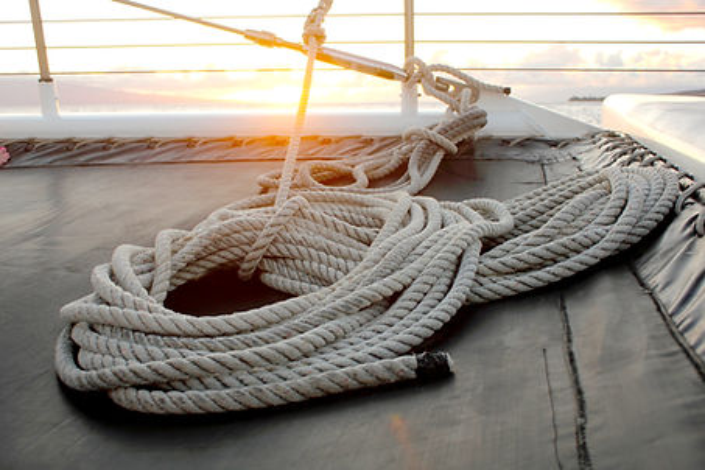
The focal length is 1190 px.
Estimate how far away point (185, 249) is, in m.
1.889
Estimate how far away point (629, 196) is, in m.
1.950
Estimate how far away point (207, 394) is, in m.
1.587
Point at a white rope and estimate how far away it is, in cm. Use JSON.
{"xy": [336, 290], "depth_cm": 175.2}
